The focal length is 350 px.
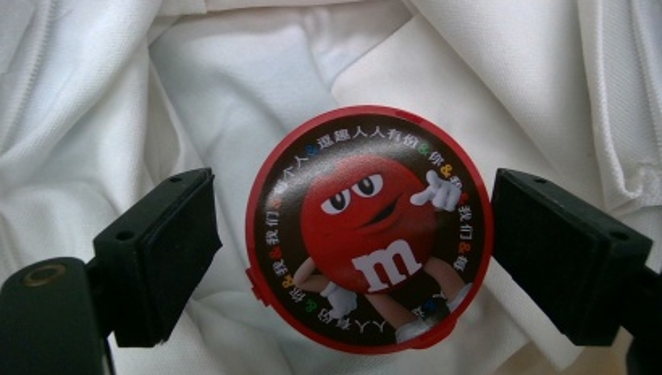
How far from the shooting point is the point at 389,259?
7.7cm

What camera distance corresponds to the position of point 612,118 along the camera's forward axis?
11.2cm

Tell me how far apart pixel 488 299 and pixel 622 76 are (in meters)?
0.092

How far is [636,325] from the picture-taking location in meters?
0.064

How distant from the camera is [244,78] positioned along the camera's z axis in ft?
0.545

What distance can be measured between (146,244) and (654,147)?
0.449 feet

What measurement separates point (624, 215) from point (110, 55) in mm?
181

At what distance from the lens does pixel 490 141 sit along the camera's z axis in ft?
0.523

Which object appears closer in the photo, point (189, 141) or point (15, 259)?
point (15, 259)

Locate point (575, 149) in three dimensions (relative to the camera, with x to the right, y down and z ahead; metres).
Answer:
(0.096, -0.015, 0.137)

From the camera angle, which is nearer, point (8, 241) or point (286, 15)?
point (8, 241)

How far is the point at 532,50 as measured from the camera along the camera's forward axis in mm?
133

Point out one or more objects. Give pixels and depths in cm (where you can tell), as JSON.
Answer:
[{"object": "white cloth", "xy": [149, 115]}, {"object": "red lid", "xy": [368, 228], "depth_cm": 7.7}]

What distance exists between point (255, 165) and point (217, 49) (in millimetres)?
59

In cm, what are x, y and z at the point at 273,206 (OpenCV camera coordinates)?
(-1.3, 0.4, 7.8)

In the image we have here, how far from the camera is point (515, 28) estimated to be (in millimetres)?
133

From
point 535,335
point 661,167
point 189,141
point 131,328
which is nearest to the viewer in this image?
point 131,328

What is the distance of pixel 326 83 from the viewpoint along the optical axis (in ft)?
0.563
